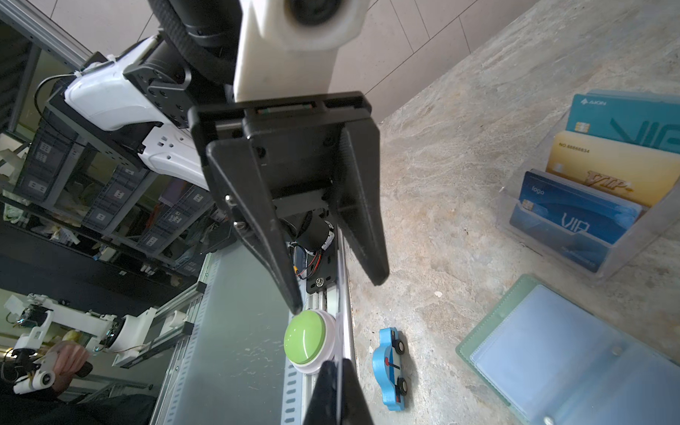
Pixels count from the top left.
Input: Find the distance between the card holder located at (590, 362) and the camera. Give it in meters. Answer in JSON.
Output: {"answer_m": 0.196}
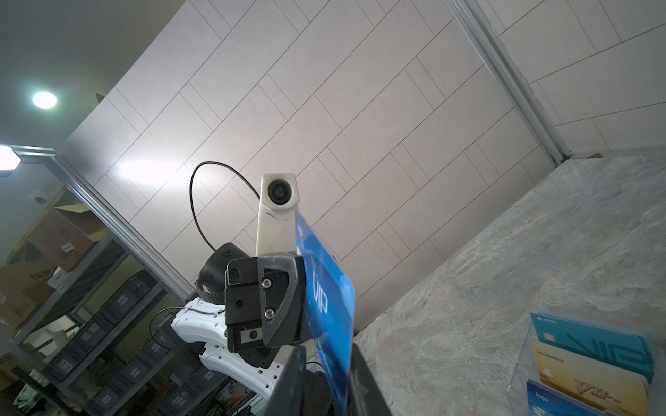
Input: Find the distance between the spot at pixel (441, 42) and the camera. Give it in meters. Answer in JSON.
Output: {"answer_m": 0.588}
